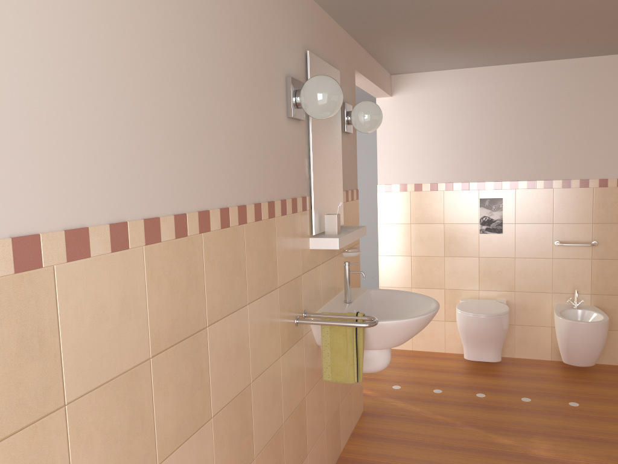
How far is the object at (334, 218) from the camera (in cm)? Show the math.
Opposite edges: (340, 202), (337, 234)
Physical span ≈ 15.0 cm
Span in the image = sqrt((340 - 337)^2 + (234 - 202)^2) = 32 px
Focal length ≈ 540 px
Distance = focal length * physical span / span in the image = 540 * 15.0 / 32 = 253.1 cm
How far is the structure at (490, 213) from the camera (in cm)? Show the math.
Opposite edges: (490, 198), (491, 233)
Physical span ≈ 27.3 cm
Span in the image = sqrt((491 - 490)^2 + (233 - 198)^2) = 35 px
Distance = focal length * physical span / span in the image = 540 * 27.3 / 35 = 421.2 cm
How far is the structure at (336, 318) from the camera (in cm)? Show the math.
Opposite edges: (295, 317), (378, 321)
Physical span ≈ 34.1 cm
Span in the image = sqrt((378 - 295)^2 + (321 - 317)^2) = 83 px
Distance = focal length * physical span / span in the image = 540 * 34.1 / 83 = 221.9 cm
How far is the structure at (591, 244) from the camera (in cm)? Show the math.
Opposite edges: (554, 243), (597, 243)
Physical span ≈ 32.3 cm
Span in the image = 597 - 554 = 43 px
Distance = focal length * physical span / span in the image = 540 * 32.3 / 43 = 405.6 cm
